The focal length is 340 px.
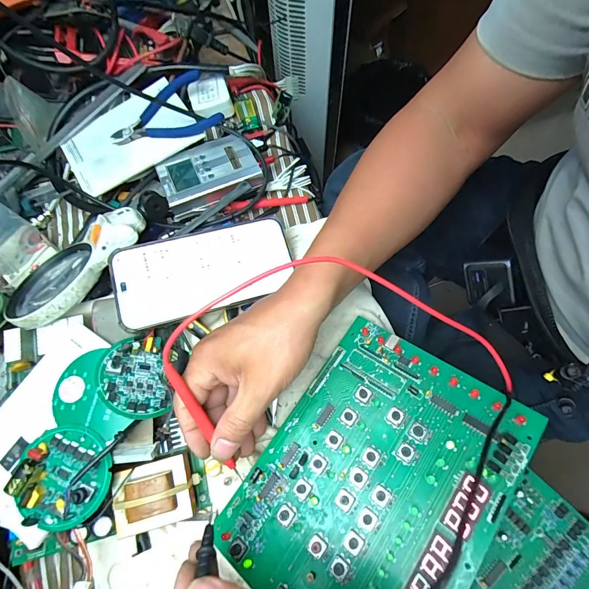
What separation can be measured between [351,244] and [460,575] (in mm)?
233

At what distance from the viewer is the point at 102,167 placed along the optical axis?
359 millimetres

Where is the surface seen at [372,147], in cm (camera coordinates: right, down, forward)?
(7.1, -13.5, 31.5)

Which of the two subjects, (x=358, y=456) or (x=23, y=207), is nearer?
(x=358, y=456)

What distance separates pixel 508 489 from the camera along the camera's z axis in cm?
23.4

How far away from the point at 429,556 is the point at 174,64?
511 millimetres

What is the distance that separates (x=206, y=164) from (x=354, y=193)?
17.1 cm

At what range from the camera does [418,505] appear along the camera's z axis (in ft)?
0.796

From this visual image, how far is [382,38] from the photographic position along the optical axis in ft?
4.121

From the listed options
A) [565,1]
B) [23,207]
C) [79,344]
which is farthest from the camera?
[23,207]

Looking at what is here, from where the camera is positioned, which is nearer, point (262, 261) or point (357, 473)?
point (357, 473)

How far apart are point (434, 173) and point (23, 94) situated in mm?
411

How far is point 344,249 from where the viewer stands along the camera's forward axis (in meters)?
0.269

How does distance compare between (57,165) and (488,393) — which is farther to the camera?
(57,165)

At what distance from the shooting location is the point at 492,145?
308 mm

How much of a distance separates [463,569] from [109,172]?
448 millimetres

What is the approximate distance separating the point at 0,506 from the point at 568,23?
0.514m

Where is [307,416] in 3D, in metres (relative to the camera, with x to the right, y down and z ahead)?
(0.011, 0.103, 0.290)

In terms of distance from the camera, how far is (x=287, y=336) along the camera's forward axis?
0.242m

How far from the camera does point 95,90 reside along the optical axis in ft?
1.252

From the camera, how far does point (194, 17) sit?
1.421ft

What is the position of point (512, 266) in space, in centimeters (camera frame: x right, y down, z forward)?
(21.7, -2.8, 34.2)

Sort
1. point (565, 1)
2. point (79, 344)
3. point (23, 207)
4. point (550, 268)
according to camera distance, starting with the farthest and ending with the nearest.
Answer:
point (23, 207) → point (550, 268) → point (79, 344) → point (565, 1)
